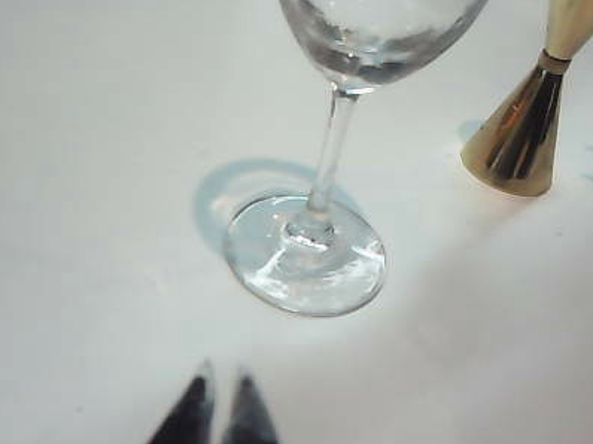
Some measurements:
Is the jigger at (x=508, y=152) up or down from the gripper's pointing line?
down
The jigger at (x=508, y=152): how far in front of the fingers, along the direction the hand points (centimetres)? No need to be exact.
25 centimetres
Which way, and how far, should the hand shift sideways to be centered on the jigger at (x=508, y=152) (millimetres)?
right 126 millimetres
